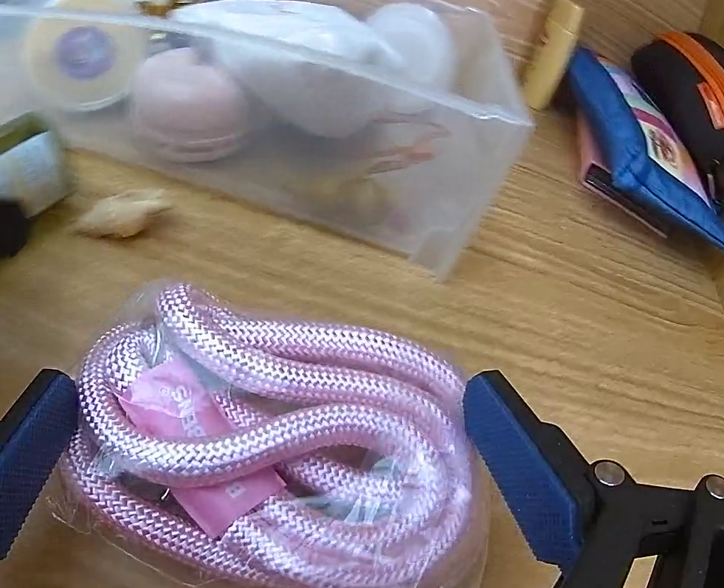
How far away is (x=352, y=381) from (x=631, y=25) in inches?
16.36

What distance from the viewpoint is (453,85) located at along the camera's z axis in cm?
25.6

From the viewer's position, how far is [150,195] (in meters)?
0.16

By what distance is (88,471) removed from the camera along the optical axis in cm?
8.7

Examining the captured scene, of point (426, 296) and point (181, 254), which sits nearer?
point (181, 254)

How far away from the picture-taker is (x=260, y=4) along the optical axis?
0.18 m

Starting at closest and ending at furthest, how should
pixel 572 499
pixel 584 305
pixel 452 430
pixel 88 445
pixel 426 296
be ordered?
pixel 572 499 → pixel 88 445 → pixel 452 430 → pixel 426 296 → pixel 584 305

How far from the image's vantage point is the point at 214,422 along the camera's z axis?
101mm

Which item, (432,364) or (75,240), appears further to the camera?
(75,240)

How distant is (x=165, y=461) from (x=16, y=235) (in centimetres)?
8.1

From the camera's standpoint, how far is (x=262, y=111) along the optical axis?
0.15 metres

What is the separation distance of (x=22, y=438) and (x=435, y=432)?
0.10 m

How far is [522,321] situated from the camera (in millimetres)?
188

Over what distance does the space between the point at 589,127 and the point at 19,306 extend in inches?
13.96

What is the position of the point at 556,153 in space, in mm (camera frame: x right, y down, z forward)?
(148, -98, 306)

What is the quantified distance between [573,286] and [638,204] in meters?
0.09

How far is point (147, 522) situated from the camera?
0.09 meters

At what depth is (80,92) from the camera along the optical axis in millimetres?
152

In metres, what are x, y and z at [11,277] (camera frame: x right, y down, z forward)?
(-0.125, -0.003, 0.130)

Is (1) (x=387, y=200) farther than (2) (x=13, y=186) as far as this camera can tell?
Yes

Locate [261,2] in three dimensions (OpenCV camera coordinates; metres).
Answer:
(-0.044, -0.142, 0.187)

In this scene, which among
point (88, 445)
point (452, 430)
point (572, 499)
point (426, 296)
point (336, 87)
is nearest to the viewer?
point (572, 499)

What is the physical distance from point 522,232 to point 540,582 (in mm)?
167
